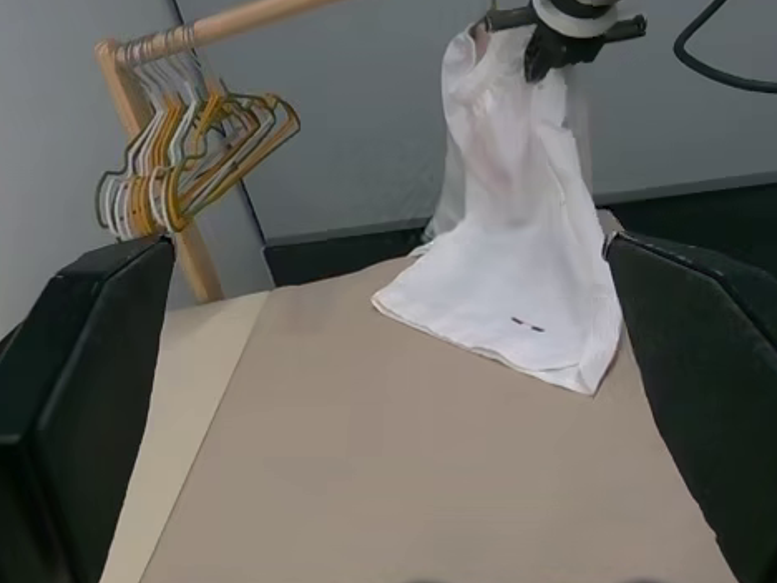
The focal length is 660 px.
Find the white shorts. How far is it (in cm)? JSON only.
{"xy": [510, 251], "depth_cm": 64.2}
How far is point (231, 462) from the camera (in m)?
0.498
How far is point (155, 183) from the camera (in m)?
0.670
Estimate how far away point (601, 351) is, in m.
0.474
